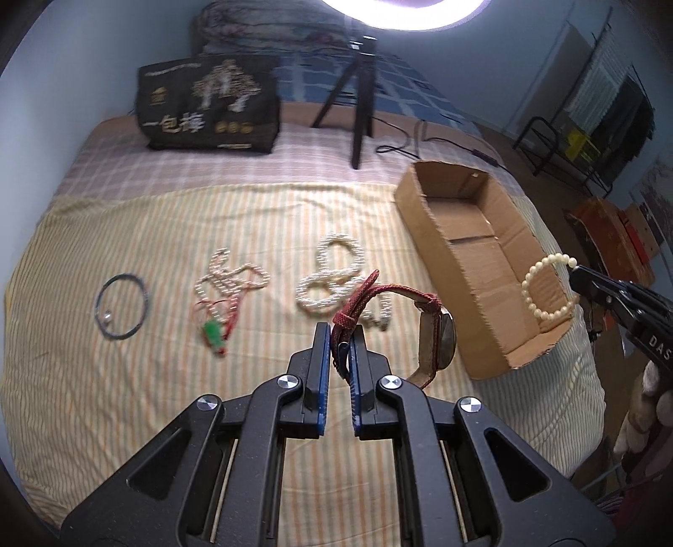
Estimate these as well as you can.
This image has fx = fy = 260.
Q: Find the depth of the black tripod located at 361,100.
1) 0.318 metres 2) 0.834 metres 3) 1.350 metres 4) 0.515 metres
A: 1
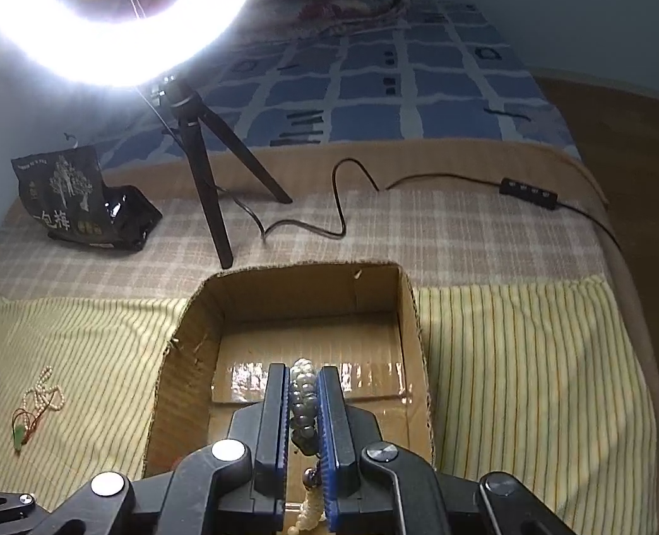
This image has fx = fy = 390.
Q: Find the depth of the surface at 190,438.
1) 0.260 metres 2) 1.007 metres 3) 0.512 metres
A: 1
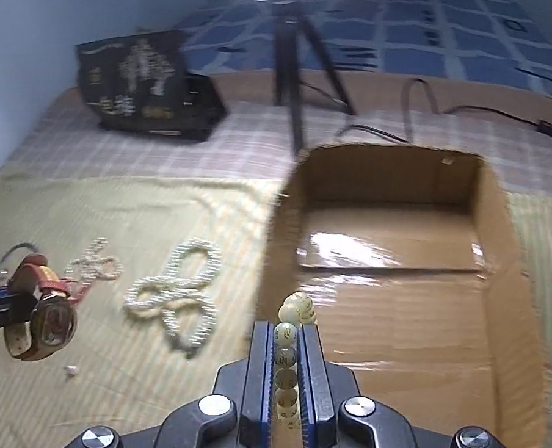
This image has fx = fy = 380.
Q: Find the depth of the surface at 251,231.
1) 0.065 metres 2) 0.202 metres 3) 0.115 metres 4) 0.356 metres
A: 4
